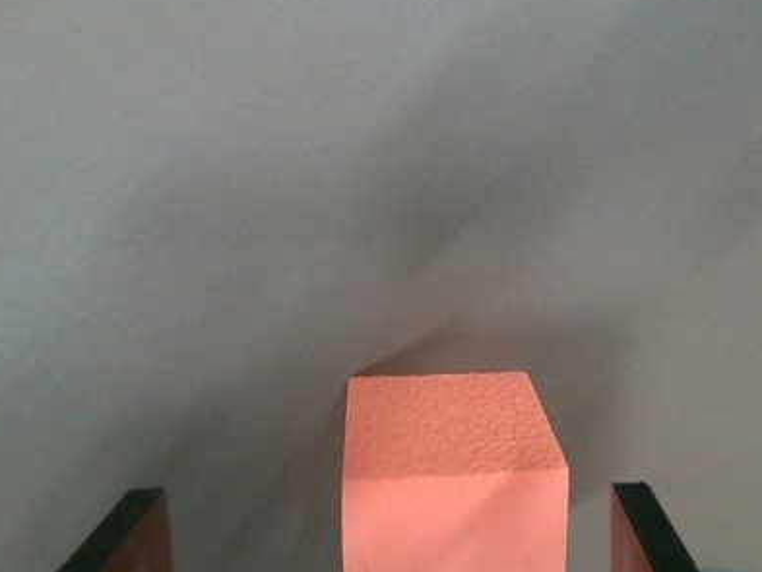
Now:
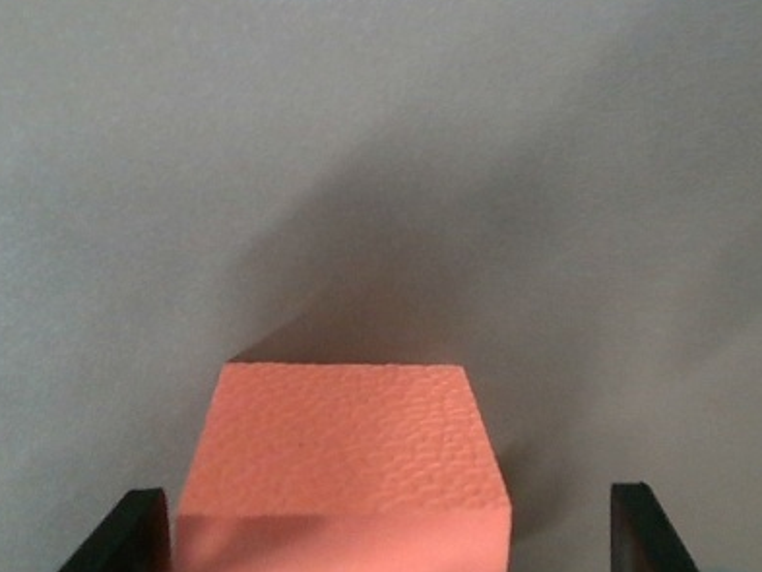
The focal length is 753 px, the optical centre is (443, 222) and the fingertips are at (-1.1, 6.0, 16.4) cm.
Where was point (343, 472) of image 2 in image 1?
[450, 450]
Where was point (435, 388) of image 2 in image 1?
[507, 389]
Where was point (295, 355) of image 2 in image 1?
[402, 371]
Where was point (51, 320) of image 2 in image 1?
[202, 332]
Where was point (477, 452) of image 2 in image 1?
[542, 433]
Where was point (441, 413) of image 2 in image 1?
[513, 407]
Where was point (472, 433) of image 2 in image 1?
[537, 420]
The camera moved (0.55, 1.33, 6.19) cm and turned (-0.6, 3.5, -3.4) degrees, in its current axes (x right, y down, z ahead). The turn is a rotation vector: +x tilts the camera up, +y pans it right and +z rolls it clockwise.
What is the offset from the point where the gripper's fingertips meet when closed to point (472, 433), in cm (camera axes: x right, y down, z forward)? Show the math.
Match in image 1: (537, 420)
Lens distortion: small, but the shift is too small to rely on once the turn is undone
Estimated depth ≈ 15.4 cm
Right of the camera = (x − centre x) × depth ÷ focal length = (472 − 443) × 15.4 ÷ 753 = 0.6 cm
Down from the camera = (y − centre y) × depth ÷ focal length = (433 − 222) × 15.4 ÷ 753 = 4.3 cm
From the fingertips = (right, down, depth) − fingertips = (0.6, 4.3, 15.4) − (-1.1, 6.0, 16.4) = (1.7, -1.7, -1.0) cm
Between the fingers? maybe
